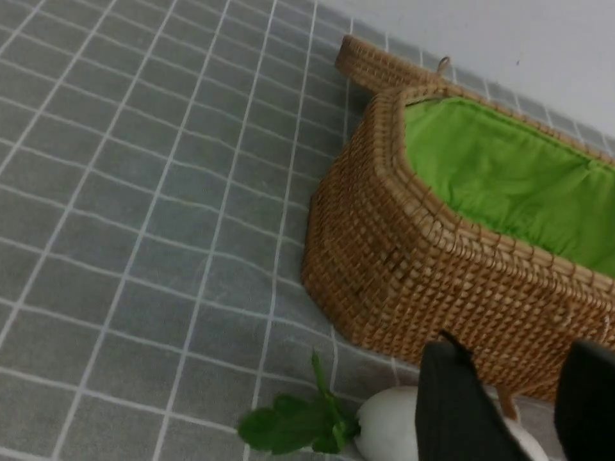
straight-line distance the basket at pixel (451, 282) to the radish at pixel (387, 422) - 9.1 cm
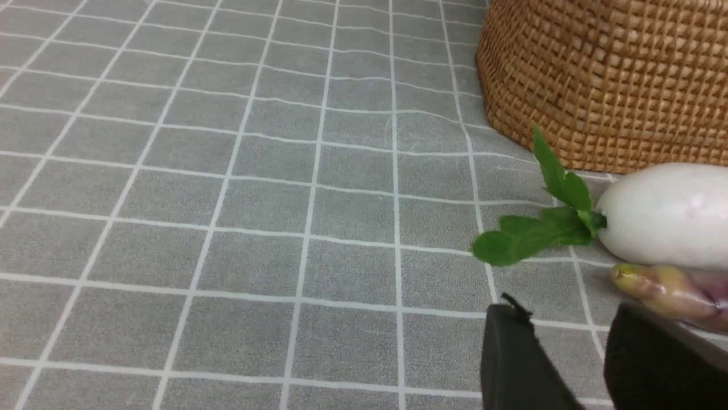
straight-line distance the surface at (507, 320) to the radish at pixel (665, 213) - 19.5 cm
